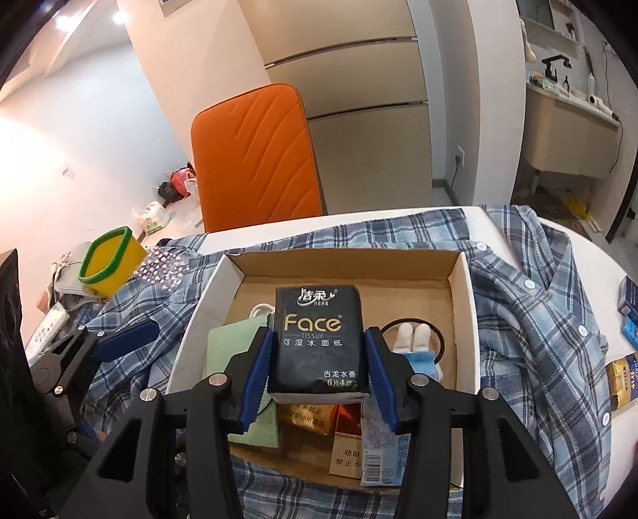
- Compute the depth of the point at x=239, y=439 in camera coordinates. [inches] Number only.
= 5
- What's the camera's distance to the point at x=492, y=184 in inches? Number only.
= 35
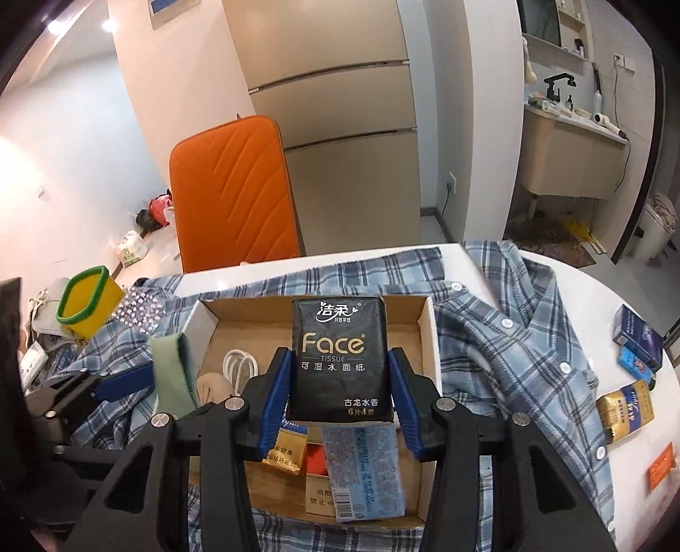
- Compute the depth of the point at x=266, y=257 in camera coordinates. [inches] Number only.
= 21
- What's the camera's distance to the point at x=330, y=77 in inches? Number only.
= 24
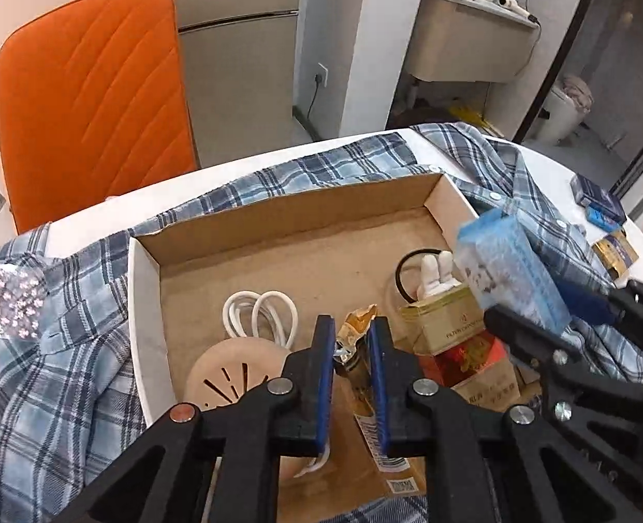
- Compute the depth of the point at x=573, y=409 in camera coordinates. [inches] Number only.
= 3
- What's the camera's distance to the point at x=279, y=349 in inches? Number only.
= 6
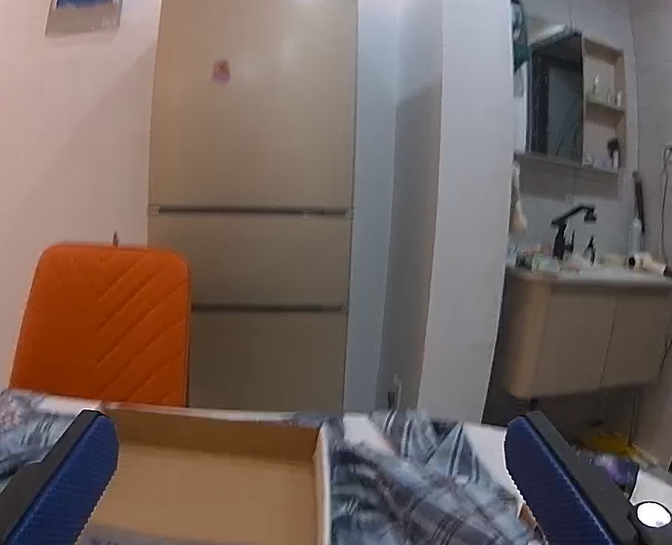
- Compute the depth of the point at x=58, y=98 in camera coordinates. [inches] Number only.
= 57
- What's the camera's distance to the point at x=655, y=373 in inches? Number only.
= 60
